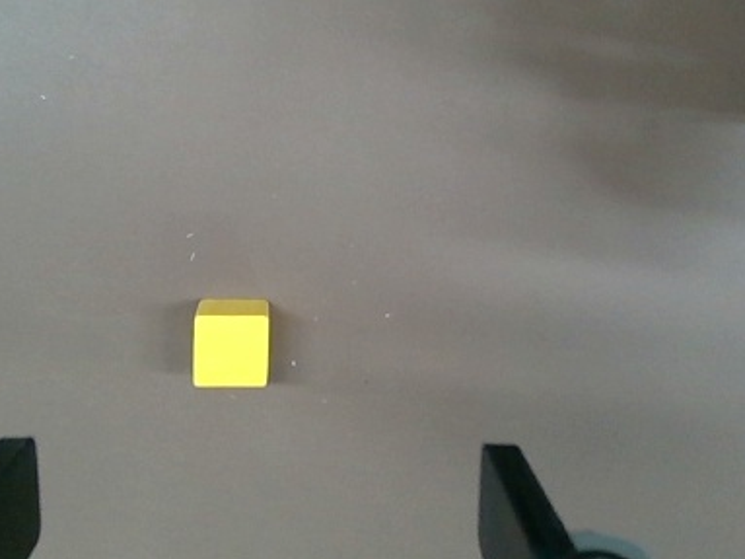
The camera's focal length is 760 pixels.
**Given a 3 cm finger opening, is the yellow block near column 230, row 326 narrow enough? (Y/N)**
N.

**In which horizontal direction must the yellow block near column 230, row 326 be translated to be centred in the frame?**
Right.

